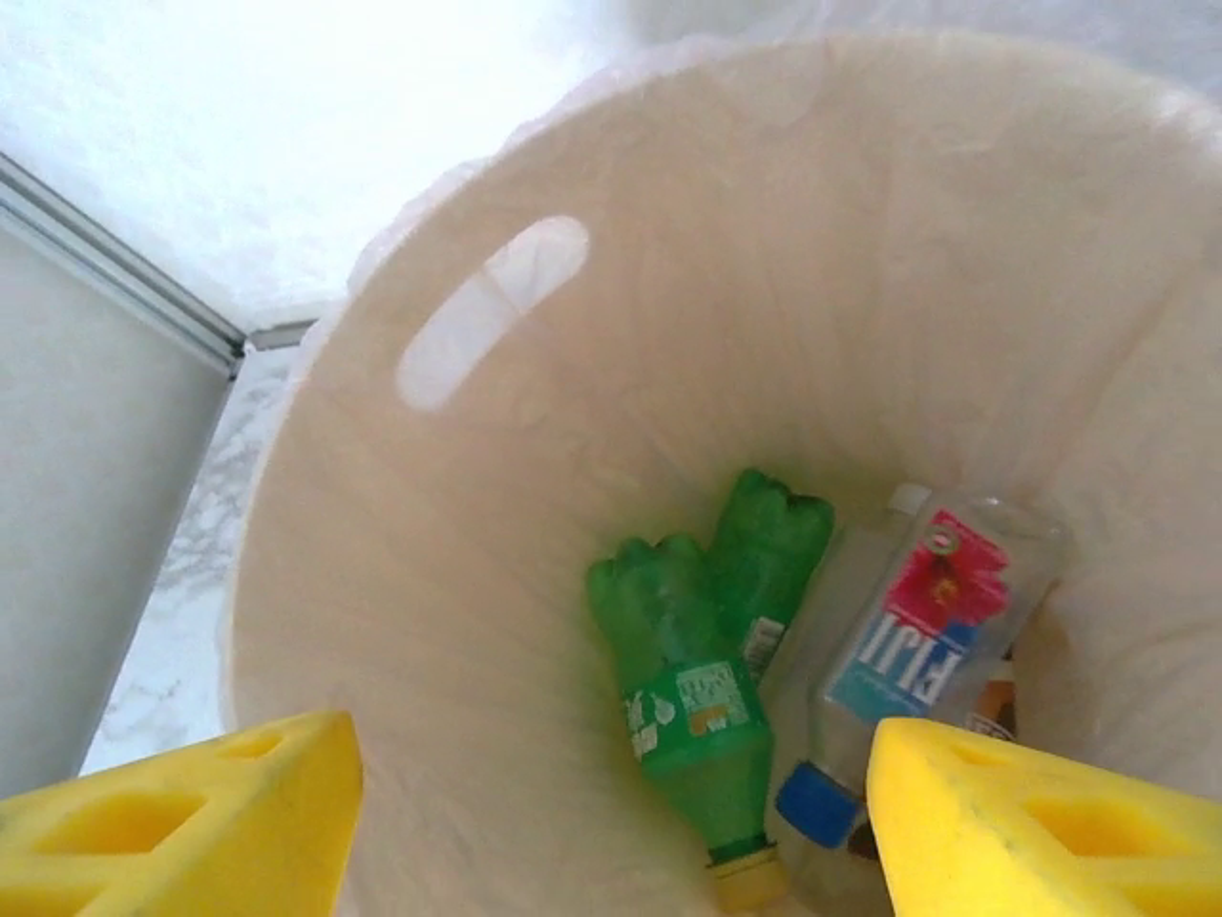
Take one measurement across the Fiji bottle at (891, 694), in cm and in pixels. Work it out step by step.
Real size: about 16.8 cm
Edge pixels: (803, 832), (1013, 506)
Apparent size = sqrt((1013 - 803)^2 + (832 - 506)^2) = 388 px
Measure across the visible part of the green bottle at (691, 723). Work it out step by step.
Real size: about 5.6 cm
Edge pixels: (634, 746), (757, 699)
Apparent size = sqrt((757 - 634)^2 + (746 - 699)^2) = 132 px
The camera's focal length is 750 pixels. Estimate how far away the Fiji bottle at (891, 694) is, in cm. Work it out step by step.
Depth = focal length * real size / apparent size = 750 * 16.8 / 388 = 32.5 cm
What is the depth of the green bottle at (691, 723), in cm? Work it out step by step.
Depth = focal length * real size / apparent size = 750 * 5.6 / 132 = 31.8 cm
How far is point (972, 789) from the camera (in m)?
0.071
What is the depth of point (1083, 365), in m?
0.231
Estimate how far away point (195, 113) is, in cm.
53.9
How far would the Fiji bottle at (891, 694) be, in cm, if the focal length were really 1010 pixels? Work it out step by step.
Depth = focal length * real size / apparent size = 1010 * 16.8 / 388 = 43.7 cm
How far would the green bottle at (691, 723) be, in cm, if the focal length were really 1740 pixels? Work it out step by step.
Depth = focal length * real size / apparent size = 1740 * 5.6 / 132 = 73.8 cm
